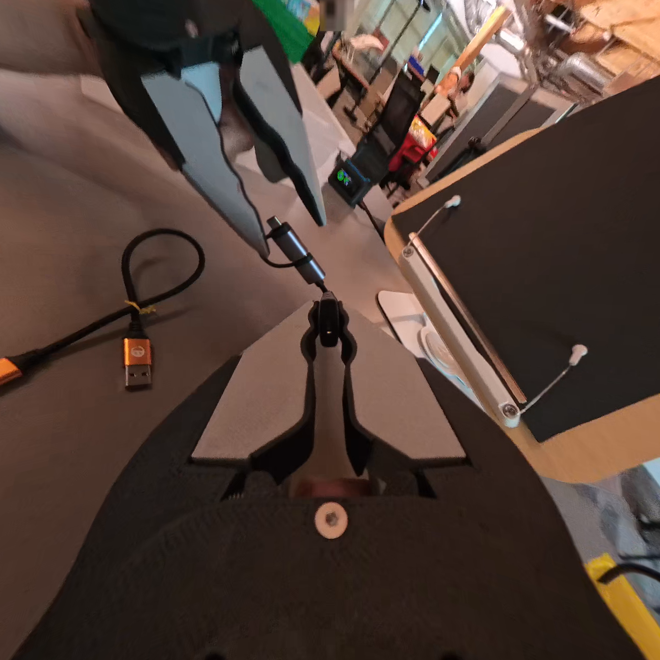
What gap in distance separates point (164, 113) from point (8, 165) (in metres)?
0.14

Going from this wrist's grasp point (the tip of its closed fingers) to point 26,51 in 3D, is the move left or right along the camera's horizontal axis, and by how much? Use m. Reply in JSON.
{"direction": "left", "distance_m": 0.181}

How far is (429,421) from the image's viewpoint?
0.239 ft

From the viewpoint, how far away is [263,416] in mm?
74

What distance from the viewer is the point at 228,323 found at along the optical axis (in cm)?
22.9

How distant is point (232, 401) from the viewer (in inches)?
3.07

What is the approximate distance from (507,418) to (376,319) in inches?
7.38

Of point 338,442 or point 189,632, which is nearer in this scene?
point 189,632

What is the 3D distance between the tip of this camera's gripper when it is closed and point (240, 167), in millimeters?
334

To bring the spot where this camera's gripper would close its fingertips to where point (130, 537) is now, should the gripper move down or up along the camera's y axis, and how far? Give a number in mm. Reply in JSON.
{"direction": "down", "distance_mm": 52}

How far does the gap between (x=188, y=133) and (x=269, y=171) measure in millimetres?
72

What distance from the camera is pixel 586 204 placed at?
292 millimetres

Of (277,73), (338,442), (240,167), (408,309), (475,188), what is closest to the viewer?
(277,73)

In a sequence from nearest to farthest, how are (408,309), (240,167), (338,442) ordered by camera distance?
(338,442), (240,167), (408,309)

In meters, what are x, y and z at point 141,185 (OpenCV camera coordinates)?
(-0.172, -0.131, 0.252)

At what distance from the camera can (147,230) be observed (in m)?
0.23

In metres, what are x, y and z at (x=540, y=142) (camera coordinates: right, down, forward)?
(0.243, -0.217, 0.320)

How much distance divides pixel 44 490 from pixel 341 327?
0.491 ft

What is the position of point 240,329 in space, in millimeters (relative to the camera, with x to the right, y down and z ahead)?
(-76, -1, 234)

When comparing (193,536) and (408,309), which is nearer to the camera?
(193,536)

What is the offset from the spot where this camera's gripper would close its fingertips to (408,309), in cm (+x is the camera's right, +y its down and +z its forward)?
(12.8, -1.9, 29.9)

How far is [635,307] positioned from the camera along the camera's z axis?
0.843 ft

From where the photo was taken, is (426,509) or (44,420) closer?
(426,509)

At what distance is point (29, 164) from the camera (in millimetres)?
198

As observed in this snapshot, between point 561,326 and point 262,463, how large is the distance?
0.32 m

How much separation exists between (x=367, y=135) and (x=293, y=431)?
3.14 m

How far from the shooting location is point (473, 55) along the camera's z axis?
4.97 m
